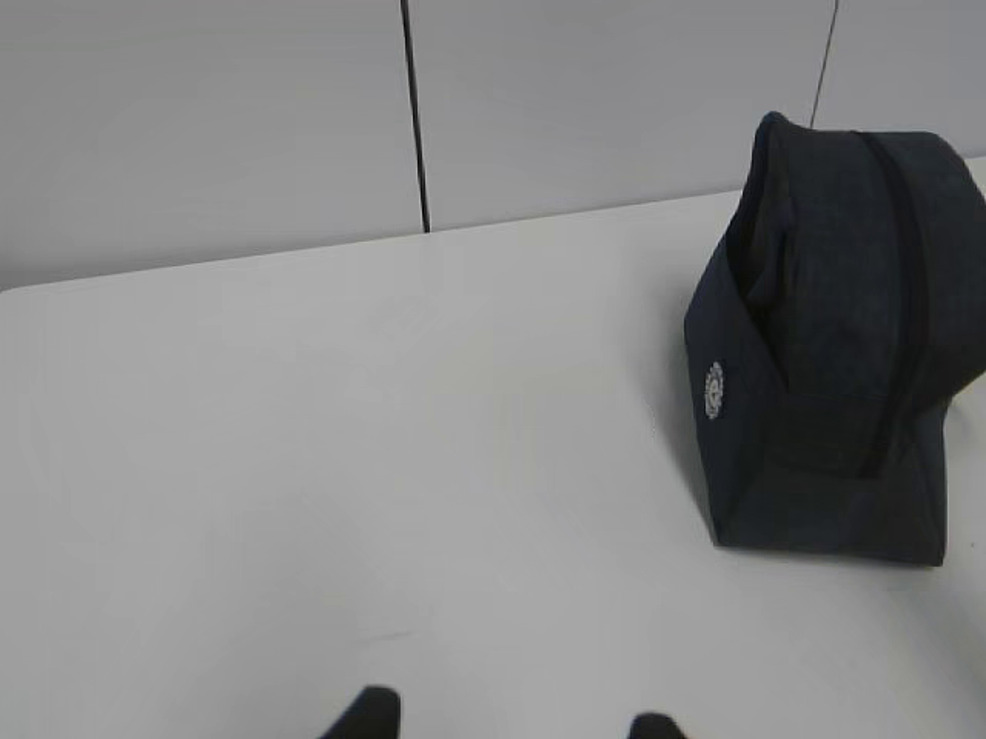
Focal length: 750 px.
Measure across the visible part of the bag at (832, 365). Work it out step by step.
Physical size ≈ 20.6 cm
Edges: (815, 552), (855, 132)
Apparent size = √((855 − 815)² + (552 − 132)²) = 422 px
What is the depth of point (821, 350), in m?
0.304
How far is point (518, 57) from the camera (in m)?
0.531
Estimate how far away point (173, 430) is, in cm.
44.4
